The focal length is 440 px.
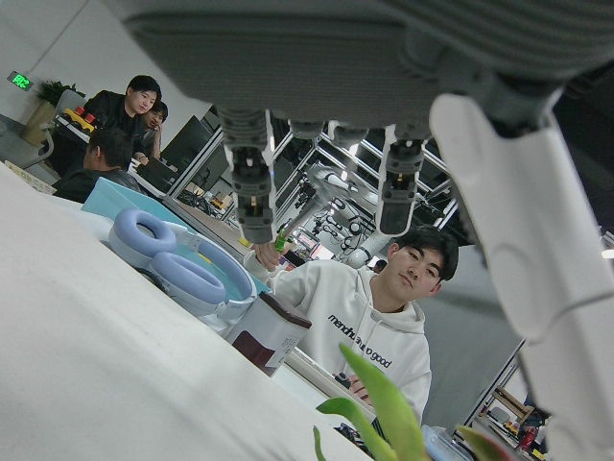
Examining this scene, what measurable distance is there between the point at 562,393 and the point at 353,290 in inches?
51.84

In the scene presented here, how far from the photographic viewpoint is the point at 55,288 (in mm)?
311

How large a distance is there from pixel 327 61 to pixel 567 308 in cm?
5.7

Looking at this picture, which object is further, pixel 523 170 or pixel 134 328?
pixel 134 328

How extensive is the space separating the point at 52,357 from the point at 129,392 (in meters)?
0.047

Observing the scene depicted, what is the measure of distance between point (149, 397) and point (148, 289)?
19.5 centimetres

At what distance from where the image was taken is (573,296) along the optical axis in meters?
0.068

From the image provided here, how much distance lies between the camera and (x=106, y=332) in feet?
0.997

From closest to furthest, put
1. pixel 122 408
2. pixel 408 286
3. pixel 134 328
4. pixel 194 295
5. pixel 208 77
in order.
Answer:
pixel 208 77 < pixel 122 408 < pixel 134 328 < pixel 194 295 < pixel 408 286

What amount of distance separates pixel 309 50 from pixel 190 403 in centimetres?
27.2

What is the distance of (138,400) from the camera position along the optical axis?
0.254 meters

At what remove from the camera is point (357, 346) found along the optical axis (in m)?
1.278

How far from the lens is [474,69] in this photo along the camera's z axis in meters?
0.072

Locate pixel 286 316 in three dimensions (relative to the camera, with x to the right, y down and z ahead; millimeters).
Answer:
(-28, 113, 568)

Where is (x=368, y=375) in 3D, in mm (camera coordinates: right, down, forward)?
(35, 84, 254)

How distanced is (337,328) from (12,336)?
111.3 centimetres

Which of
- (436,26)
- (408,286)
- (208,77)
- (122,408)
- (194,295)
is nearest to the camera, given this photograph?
(436,26)

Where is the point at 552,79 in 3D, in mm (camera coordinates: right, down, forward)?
(37, -23, 67)

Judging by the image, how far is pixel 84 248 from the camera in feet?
1.414

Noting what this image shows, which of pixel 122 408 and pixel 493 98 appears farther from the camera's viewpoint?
pixel 122 408

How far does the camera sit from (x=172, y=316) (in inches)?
16.69

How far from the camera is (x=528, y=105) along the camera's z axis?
2.74 inches

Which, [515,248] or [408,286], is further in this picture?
[408,286]
